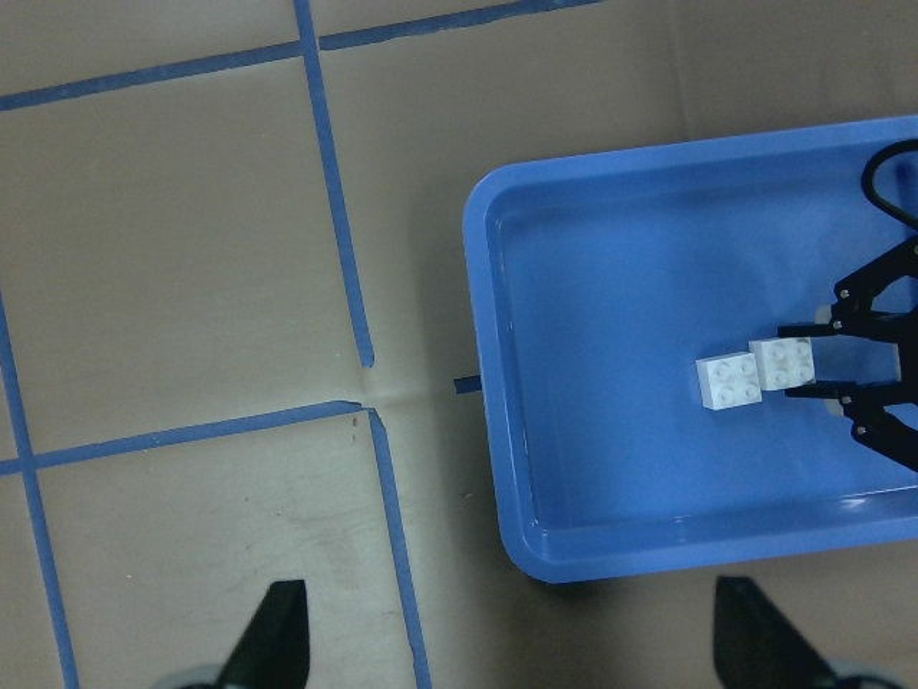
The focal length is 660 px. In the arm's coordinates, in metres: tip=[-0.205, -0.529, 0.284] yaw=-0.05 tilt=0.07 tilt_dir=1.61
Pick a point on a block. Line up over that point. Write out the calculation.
Block: at (727, 379)
Spot straight below the gripper: (485, 424)
Error right in the picture ≈ 0.157 m
Error up in the picture ≈ 0.026 m
Picture right, in the arm's axes = (cos(yaw), sin(yaw)) = (cos(-0.05), sin(-0.05)) = (0.999, -0.050)
Picture up, in the arm's axes = (-sin(yaw), cos(yaw)) = (0.050, 0.999)
Move = error right * picture right + error up * picture up = 0.157 * (0.999, -0.050) + 0.026 * (0.050, 0.999) = (0.158, 0.018) m
Goal = tip + move = (-0.205, -0.529) + (0.158, 0.018) = (-0.047, -0.511) m
Length of the move = sqrt(0.158^2 + 0.018^2) = 0.159 m
Lined up before moving (within 0.02 m)? 0.159 >= 0.02, so no
